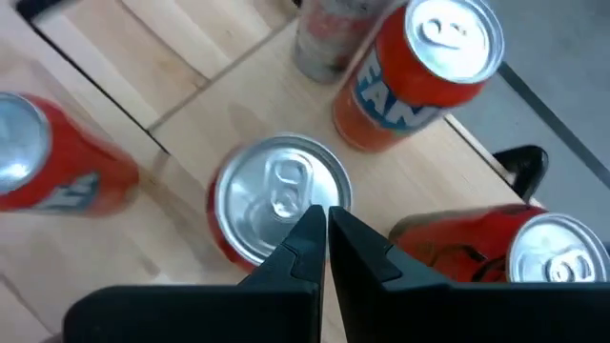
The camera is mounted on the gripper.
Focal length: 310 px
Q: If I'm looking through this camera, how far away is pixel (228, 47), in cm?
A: 30.9 cm.
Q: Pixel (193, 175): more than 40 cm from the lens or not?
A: Nope.
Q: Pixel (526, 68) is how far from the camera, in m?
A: 1.422 m.
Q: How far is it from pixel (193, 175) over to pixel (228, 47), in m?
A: 0.147 m.
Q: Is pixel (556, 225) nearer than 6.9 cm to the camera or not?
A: Nope.
